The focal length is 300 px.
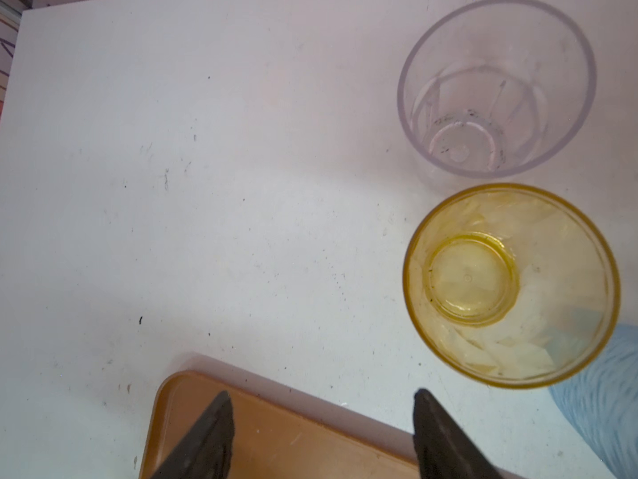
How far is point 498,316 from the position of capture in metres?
0.209

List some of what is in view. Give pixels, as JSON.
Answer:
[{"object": "yellow glass", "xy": [509, 289]}, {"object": "clear glass", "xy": [496, 90]}]

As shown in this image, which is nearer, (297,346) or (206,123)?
(297,346)

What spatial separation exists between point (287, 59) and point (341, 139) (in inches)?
3.74

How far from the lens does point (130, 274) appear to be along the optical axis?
0.313 metres

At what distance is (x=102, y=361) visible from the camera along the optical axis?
0.314m

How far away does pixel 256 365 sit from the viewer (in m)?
0.261

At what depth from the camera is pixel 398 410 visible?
0.224 m

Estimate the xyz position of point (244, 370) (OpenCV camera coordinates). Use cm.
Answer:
(-6.6, 10.7, 26.4)

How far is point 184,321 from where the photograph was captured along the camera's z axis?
28.7cm

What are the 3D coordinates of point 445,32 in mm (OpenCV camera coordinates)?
(67, -102, 157)

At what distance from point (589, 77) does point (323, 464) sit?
0.903ft

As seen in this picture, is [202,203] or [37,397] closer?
[202,203]

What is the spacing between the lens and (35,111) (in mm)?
386

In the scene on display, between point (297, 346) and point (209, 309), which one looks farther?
point (209, 309)

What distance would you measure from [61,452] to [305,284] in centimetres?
32.4

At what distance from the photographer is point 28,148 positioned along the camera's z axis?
384mm

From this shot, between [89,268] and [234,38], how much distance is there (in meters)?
0.279
